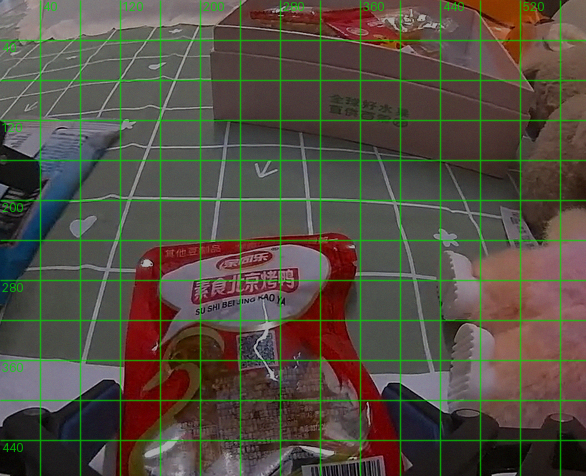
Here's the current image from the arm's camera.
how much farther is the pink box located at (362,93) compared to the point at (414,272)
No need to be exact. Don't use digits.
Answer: forty-seven millimetres
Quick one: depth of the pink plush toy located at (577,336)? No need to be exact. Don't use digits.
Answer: one hundred thirty millimetres
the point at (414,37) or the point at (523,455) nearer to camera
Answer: the point at (523,455)
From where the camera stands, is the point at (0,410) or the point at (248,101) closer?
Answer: the point at (0,410)
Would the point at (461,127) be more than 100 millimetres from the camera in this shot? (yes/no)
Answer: yes
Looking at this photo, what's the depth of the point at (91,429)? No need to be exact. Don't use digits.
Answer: ninety-four millimetres
